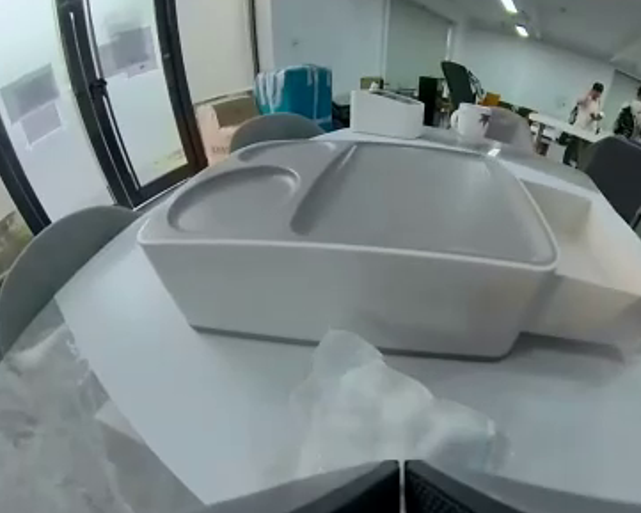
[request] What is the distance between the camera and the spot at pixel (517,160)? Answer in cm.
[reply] The camera is 50.8 cm from the spot at pixel (517,160).
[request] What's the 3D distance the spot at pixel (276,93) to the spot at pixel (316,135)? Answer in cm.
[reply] Roughly 158.0 cm in a straight line.
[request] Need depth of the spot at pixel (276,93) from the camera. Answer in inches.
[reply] It's roughly 80.9 in from the lens.
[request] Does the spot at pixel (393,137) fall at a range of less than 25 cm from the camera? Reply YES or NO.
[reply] NO
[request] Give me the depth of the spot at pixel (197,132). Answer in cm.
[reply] It's roughly 265.9 cm from the lens.
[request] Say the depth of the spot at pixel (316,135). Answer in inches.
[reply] It's roughly 31.5 in from the lens.
